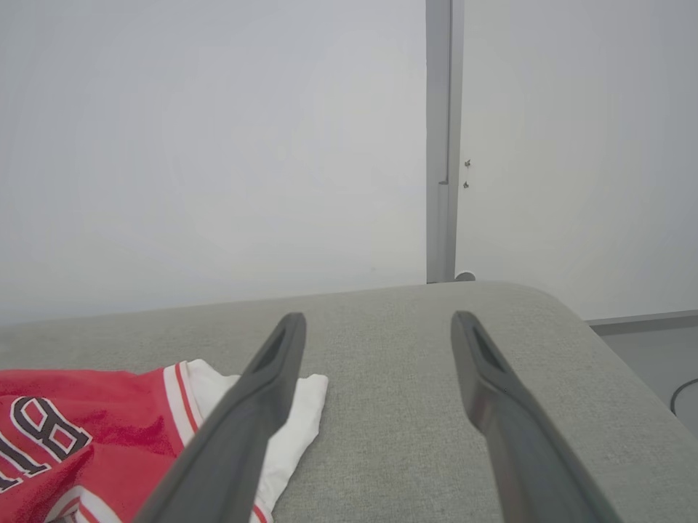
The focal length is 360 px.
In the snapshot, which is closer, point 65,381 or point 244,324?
point 65,381

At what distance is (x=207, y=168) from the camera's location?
0.58 meters

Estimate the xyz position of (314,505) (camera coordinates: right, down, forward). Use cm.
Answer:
(-2.3, 16.3, 23.9)

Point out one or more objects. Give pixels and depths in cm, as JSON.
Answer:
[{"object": "garment", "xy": [50, 429], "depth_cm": 25.6}]

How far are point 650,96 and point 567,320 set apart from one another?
0.51m

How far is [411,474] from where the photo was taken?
25.0 centimetres

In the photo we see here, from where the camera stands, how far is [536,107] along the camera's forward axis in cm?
60.7

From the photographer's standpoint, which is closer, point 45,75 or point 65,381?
point 65,381

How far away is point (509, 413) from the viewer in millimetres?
72

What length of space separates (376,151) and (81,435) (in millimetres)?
504

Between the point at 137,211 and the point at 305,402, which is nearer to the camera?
the point at 305,402

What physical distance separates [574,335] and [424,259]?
325 mm

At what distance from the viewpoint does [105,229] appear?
616 millimetres

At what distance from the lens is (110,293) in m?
0.67

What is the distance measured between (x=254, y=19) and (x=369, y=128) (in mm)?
217

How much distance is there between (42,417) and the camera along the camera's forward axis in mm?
256

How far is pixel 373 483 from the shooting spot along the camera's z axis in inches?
9.74

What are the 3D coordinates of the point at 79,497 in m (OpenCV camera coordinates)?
(-0.163, 0.143, 0.218)
